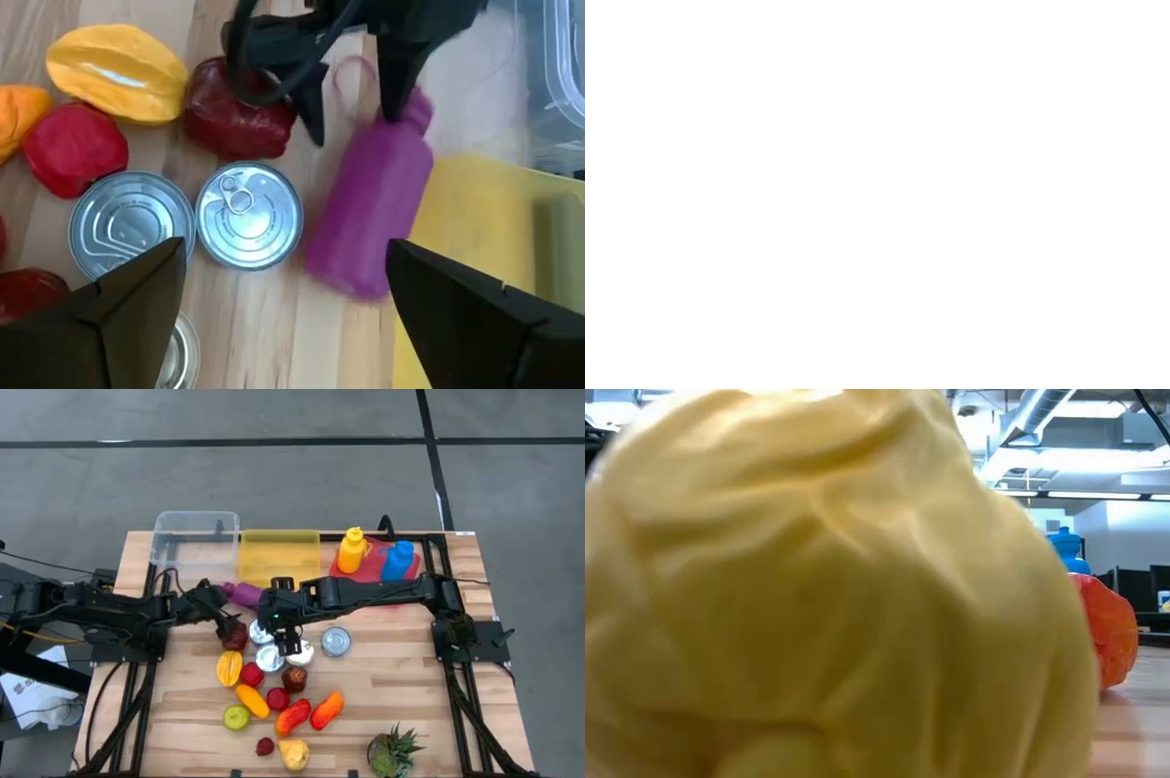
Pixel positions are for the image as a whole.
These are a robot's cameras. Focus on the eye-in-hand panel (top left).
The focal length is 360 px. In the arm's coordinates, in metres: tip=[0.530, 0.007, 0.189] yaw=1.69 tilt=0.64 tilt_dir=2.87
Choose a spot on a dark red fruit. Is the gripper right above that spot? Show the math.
Dark red fruit: pixel (243, 115)
Spot straight below the gripper: (200, 264)
Offset right in the picture ≈ 0.019 m
Offset up in the picture ≈ 0.105 m
Picture right, in the arm's axes = (cos(yaw), sin(yaw)) = (cos(1.69), sin(1.69)) = (-0.119, 0.993)
Picture up, in the arm's axes = (-sin(yaw), cos(yaw)) = (-0.993, -0.119)
Move = offset right × picture right + offset up × picture up = 0.019 × (-0.119, 0.993) + 0.105 × (-0.993, -0.119) = (-0.107, 0.006) m
Target = tip + move = (0.530, 0.007) + (-0.107, 0.006) = (0.423, 0.013) m
Distance to move = √((-0.107)² + 0.006²) = 0.107 m
Lined up (within 0.02 m)? 0.107 ≥ 0.02, so no
